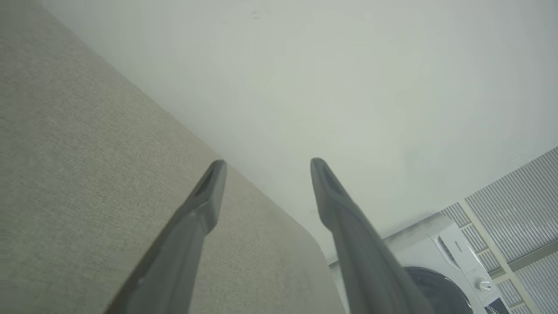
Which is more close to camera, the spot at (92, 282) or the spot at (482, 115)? The spot at (92, 282)
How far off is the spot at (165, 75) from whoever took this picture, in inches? Approx. 21.2 inches
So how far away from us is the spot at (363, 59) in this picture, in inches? Approx. 24.5 inches
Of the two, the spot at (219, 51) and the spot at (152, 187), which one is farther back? The spot at (219, 51)
